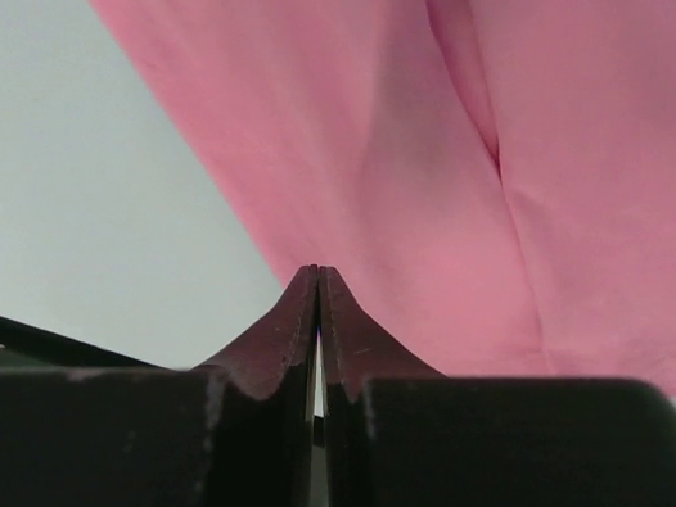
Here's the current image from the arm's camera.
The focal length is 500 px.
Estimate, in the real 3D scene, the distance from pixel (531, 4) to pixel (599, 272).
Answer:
107 millimetres
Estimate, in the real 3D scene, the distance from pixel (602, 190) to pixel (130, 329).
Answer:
247 millimetres
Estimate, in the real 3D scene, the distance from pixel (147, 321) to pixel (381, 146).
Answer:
172 millimetres
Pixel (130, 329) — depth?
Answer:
286 millimetres
